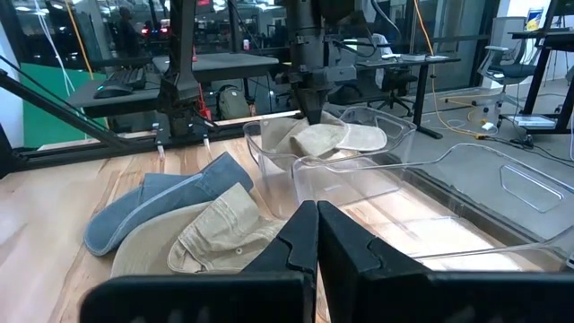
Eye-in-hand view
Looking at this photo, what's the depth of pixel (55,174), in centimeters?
Around 60.6 cm.

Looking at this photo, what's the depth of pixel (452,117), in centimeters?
Around 353.7 cm.

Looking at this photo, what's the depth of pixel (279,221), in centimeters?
Around 42.1 cm.

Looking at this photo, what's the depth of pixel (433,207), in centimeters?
Around 43.4 cm.

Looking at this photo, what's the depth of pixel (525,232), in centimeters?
Around 34.0 cm.

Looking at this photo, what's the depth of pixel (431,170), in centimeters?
Around 48.9 cm.

